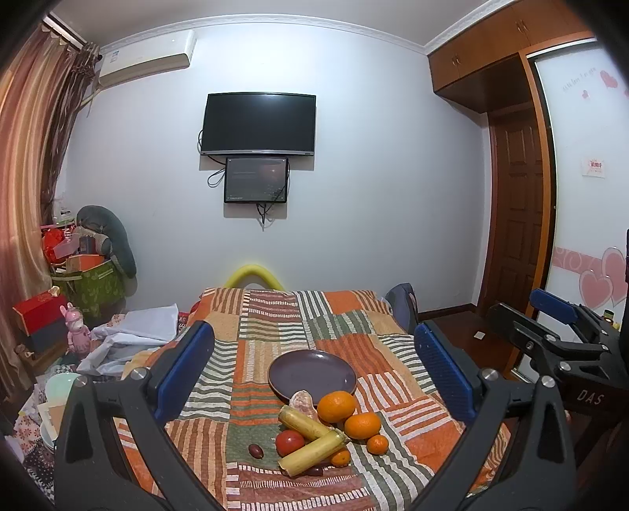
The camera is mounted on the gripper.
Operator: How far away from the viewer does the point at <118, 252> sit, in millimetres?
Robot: 1217 mm.
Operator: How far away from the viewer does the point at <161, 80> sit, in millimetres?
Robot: 1156 mm.
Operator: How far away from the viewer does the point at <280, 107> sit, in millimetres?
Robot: 1340 mm.
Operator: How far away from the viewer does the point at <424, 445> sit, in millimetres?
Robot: 293 mm.
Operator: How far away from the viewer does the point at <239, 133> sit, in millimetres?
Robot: 1319 mm.
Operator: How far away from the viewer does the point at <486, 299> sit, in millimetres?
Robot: 1902 mm.
